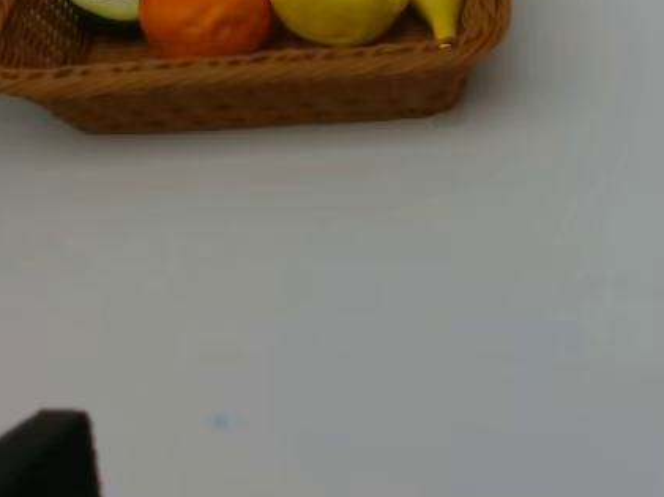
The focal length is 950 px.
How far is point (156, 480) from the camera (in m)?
0.413
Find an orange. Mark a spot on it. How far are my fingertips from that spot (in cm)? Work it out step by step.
Where the fingertips would meet: pixel (485, 457), depth ≈ 12.0 cm
Orange: pixel (204, 5), depth ≈ 53.8 cm
Ahead = object depth - fingertip depth = 53.8 - 12.0 = 41.8 cm
Right of the fingertips ≈ -14.2 cm
Down from the fingertips ≈ -14.8 cm
Straight-line distance = √(ahead² + right² + down²) = √(41.8² + (-14.2)² + (-14.8)²) = 46.6 cm
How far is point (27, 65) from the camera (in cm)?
55.2
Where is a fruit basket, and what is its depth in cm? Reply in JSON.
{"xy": [35, 49], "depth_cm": 56.3}
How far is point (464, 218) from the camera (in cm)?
50.0
